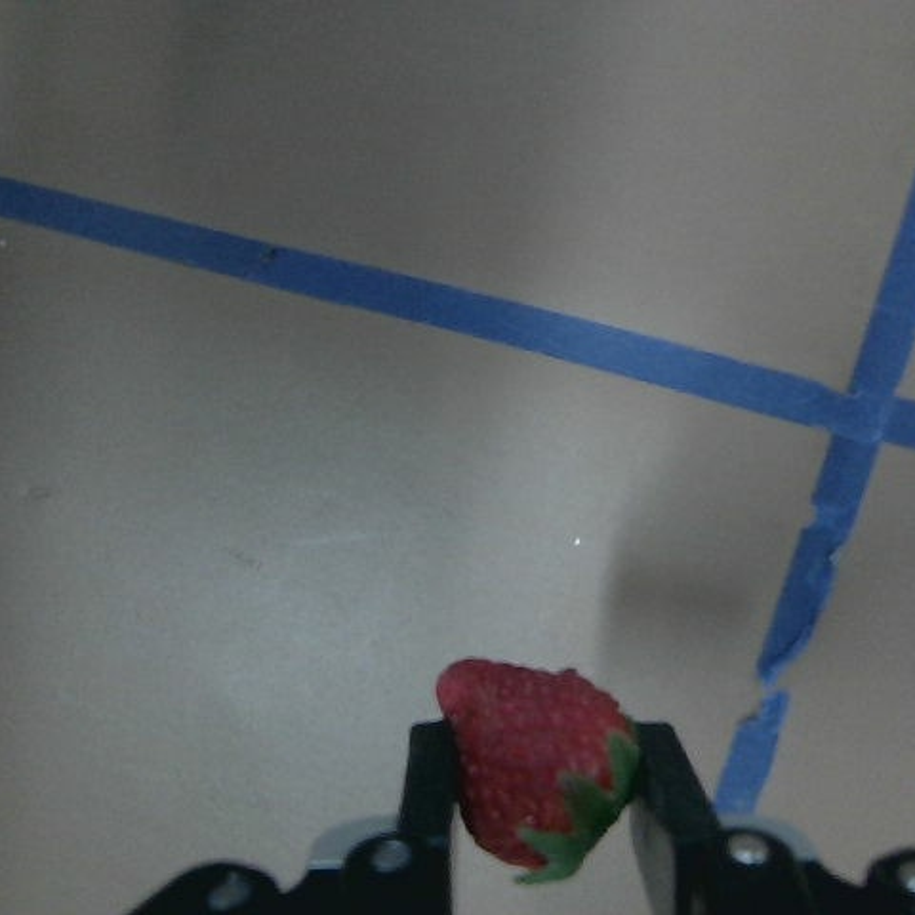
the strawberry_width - 2.9 centimetres.
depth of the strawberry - 13.6 centimetres.
